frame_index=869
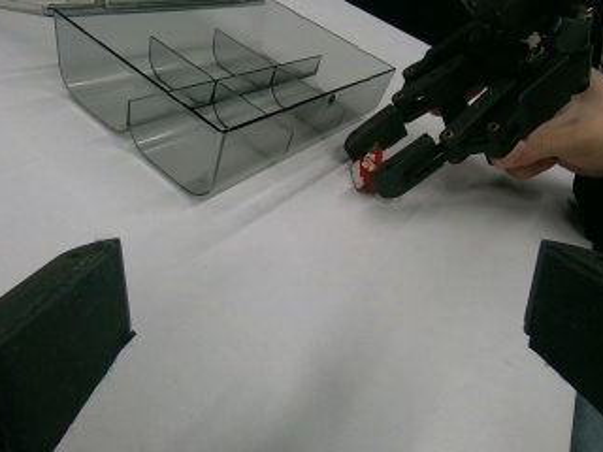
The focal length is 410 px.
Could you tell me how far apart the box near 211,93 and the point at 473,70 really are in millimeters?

about 162 mm

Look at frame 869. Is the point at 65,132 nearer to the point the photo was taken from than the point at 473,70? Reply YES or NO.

YES

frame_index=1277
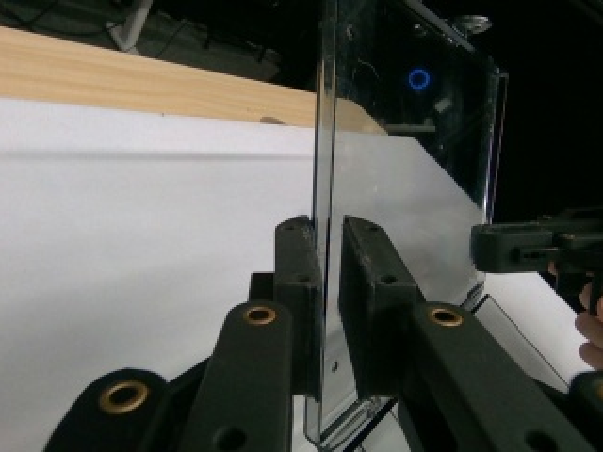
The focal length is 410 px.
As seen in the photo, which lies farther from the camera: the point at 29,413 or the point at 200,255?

the point at 200,255

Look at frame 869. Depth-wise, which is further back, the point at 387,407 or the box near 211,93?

the box near 211,93

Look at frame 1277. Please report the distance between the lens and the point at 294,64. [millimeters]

about 1441 mm

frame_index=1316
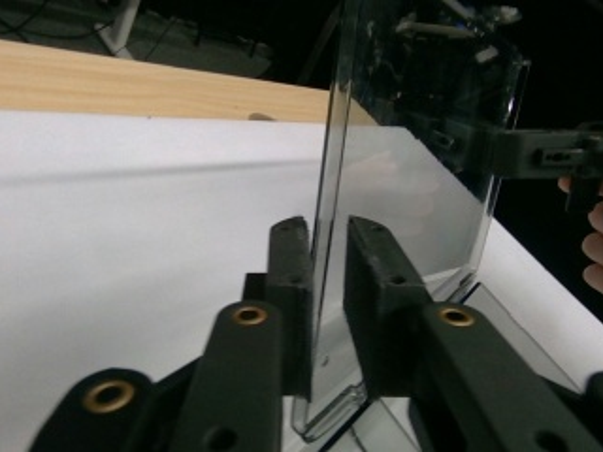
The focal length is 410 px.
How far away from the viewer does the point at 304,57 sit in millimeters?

about 1385 mm

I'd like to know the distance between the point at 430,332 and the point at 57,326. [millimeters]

about 132 mm

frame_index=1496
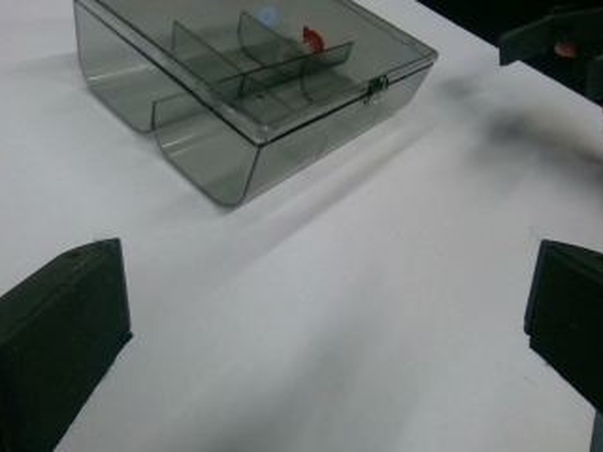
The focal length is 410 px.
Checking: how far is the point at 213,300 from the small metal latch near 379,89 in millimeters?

about 152 mm

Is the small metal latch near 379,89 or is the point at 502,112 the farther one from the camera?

the point at 502,112

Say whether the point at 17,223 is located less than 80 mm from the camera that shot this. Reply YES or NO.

NO

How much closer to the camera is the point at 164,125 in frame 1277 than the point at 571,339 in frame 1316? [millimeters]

146 mm

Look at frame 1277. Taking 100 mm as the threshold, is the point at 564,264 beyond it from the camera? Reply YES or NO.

YES

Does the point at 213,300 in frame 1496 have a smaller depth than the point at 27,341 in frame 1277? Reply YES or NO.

NO

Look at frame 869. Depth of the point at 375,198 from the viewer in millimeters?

about 256 mm

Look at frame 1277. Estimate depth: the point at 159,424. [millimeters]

about 51 mm

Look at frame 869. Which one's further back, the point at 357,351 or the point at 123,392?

the point at 357,351

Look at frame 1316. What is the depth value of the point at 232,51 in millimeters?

about 2309 mm

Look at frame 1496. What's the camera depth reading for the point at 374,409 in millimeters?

about 156 mm

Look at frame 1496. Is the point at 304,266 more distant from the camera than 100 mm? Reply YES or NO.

YES

